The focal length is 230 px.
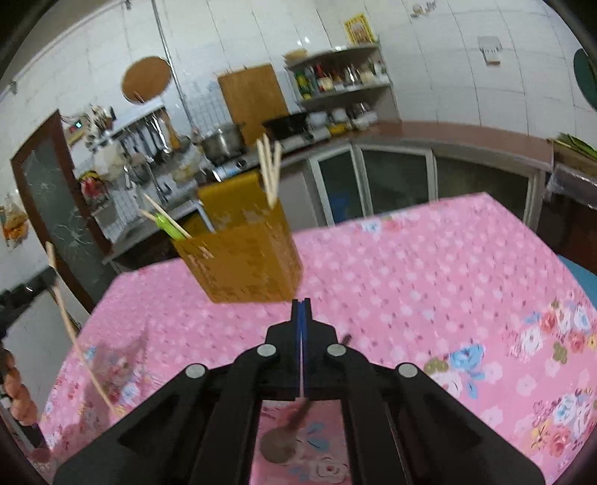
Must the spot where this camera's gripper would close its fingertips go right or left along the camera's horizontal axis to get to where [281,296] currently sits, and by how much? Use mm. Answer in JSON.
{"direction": "left", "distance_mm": 25}

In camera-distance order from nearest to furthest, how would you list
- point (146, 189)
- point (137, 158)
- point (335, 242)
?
point (335, 242) < point (137, 158) < point (146, 189)

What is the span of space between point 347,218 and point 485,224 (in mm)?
1179

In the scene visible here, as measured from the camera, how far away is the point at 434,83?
100.9 cm

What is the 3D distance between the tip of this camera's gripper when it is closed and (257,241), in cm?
15.3

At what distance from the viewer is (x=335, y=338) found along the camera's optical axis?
0.090 meters

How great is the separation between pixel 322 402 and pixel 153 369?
258 millimetres

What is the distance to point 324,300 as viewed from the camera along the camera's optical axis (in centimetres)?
29.9

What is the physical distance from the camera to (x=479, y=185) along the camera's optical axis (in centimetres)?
72.6

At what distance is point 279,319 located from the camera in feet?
0.967

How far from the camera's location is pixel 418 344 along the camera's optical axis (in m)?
0.204

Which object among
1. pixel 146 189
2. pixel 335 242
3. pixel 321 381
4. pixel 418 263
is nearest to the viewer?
pixel 321 381

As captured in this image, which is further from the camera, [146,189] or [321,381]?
[146,189]

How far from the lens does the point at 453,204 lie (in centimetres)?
38.8

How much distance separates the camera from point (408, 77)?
1137mm

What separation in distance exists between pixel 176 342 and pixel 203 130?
1.484 metres

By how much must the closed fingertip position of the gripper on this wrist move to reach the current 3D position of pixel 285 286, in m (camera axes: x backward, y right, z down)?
(-0.174, -0.020, 0.018)

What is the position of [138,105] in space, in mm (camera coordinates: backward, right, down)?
(-1039, -1077, -940)

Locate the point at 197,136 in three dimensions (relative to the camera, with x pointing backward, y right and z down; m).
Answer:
(-1.283, -0.670, -0.712)

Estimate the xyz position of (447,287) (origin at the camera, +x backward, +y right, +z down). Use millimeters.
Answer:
(-249, 191, 55)

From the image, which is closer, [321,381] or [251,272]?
[321,381]

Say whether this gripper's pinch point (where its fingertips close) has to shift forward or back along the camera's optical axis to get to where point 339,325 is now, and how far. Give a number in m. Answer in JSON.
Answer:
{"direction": "forward", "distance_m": 0.131}

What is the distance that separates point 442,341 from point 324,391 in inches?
7.92

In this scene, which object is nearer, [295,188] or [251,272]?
[251,272]

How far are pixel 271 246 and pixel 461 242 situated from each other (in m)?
0.294

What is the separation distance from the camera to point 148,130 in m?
1.116

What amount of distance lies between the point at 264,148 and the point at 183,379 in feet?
0.961
